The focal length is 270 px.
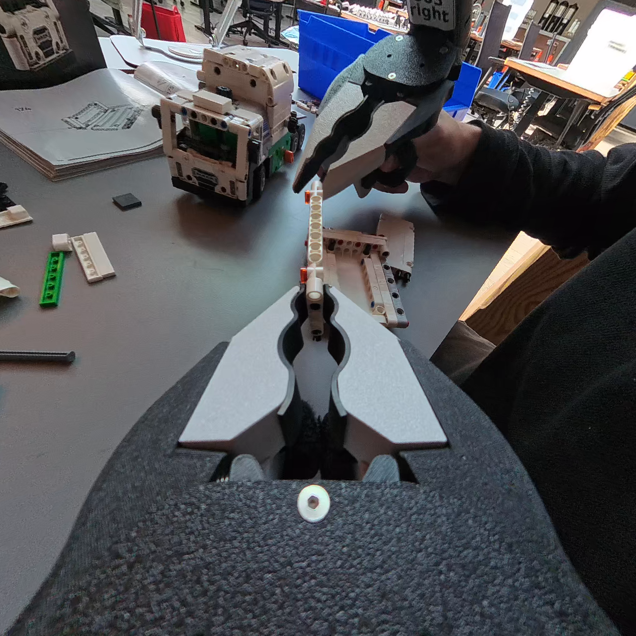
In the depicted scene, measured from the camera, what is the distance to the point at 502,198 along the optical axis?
0.995 feet

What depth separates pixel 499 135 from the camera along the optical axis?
0.910ft

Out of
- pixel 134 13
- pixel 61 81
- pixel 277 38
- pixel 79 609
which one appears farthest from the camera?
pixel 277 38

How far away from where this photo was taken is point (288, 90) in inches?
10.14

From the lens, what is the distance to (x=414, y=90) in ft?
0.671

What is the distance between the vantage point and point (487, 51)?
2.363m

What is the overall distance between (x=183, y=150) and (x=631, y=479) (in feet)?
1.222

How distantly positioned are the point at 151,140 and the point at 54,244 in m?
0.177

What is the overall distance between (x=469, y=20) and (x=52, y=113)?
40.9 centimetres

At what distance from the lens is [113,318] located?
0.169 m

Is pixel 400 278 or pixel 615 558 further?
pixel 400 278

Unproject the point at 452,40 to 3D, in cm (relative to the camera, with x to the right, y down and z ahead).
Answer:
(10.5, -21.6, 20.8)

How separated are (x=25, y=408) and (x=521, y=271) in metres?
0.998

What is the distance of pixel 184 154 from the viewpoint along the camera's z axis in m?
0.224

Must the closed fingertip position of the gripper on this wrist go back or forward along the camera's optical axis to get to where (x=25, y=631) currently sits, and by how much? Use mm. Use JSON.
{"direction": "back", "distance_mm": 114}

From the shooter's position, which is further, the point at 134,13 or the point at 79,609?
the point at 134,13

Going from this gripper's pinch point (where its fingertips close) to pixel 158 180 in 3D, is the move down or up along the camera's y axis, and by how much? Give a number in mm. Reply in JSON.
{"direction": "up", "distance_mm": 121}

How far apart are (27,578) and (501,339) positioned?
43.30 inches

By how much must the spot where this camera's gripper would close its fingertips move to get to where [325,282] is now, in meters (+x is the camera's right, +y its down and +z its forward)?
(0.006, -0.013, 0.055)

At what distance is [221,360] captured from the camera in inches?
3.46

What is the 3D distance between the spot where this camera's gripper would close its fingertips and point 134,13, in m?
0.629

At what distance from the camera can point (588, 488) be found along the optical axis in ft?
0.511

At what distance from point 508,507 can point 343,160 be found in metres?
0.214

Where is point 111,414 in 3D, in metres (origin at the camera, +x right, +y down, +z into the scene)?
(-0.107, 0.050, 0.138)

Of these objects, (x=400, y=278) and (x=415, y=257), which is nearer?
(x=400, y=278)

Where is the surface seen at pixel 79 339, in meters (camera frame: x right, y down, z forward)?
(-0.141, 0.013, 0.157)

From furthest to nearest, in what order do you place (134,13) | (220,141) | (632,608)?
(134,13) → (220,141) → (632,608)
